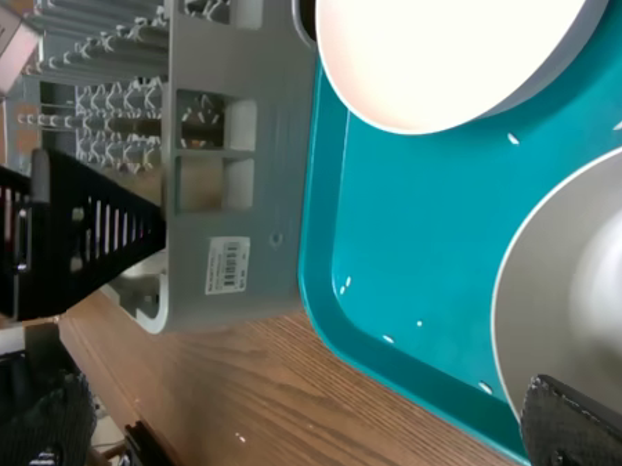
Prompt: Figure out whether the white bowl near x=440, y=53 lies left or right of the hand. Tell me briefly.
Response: The white bowl near x=440, y=53 lies to the gripper's right.

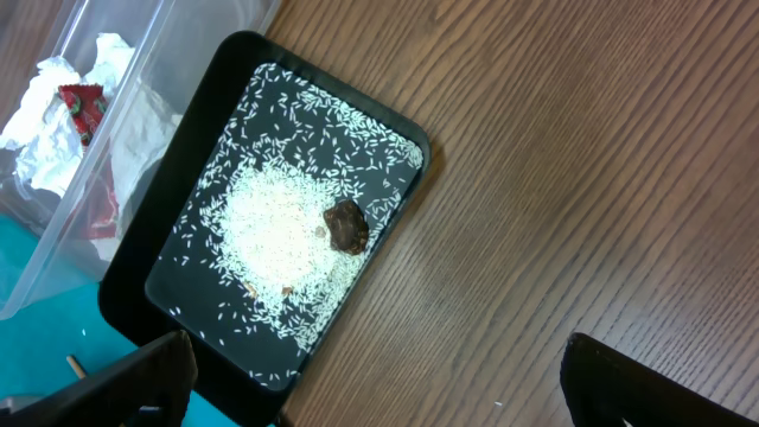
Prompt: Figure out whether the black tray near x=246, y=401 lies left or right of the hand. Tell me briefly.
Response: The black tray near x=246, y=401 lies to the gripper's left.

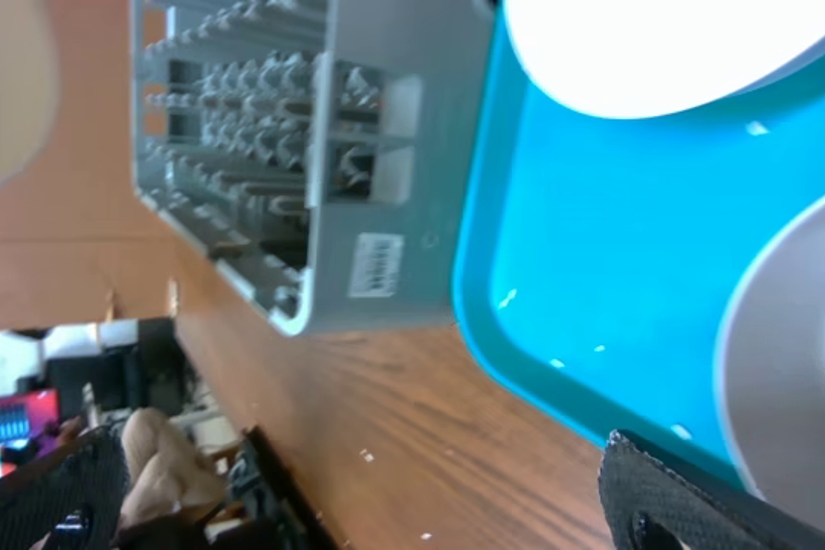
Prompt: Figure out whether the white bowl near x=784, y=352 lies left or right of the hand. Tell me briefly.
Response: The white bowl near x=784, y=352 lies to the gripper's right.

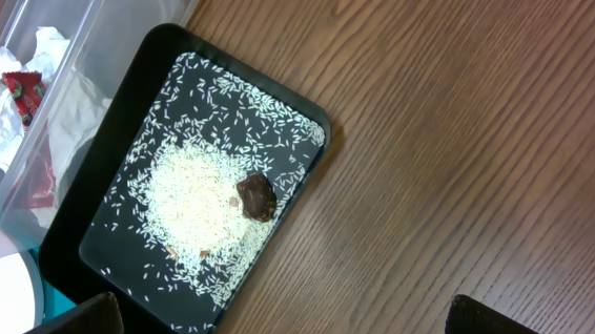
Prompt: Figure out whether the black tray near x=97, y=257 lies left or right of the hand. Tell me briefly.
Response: The black tray near x=97, y=257 lies to the gripper's left.

